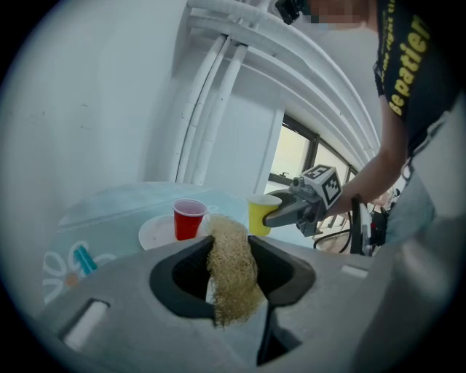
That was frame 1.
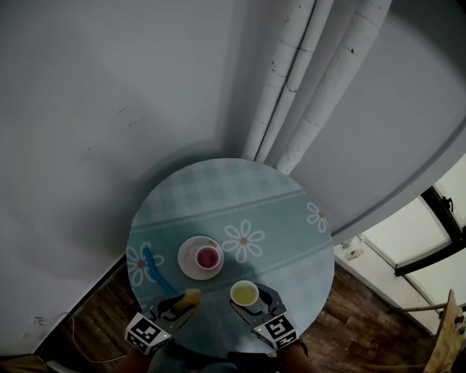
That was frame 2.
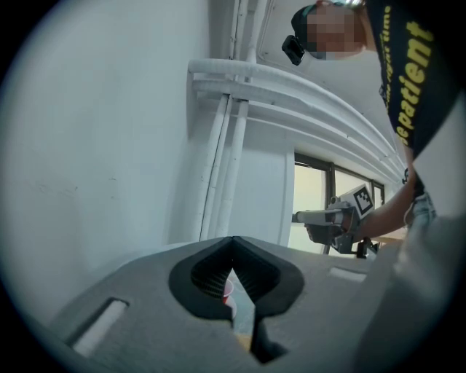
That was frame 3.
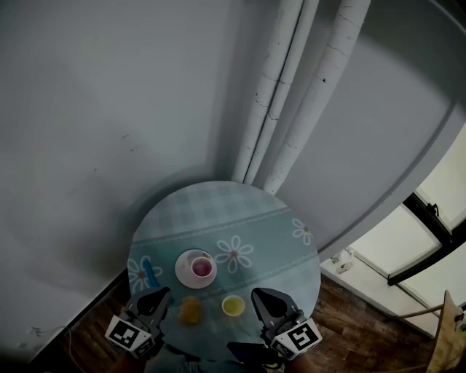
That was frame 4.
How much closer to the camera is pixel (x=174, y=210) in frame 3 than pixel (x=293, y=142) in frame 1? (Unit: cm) 54.4 cm
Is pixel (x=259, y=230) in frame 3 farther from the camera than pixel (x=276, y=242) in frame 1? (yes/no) Yes
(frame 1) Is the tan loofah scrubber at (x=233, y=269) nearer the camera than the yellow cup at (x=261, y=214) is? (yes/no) Yes
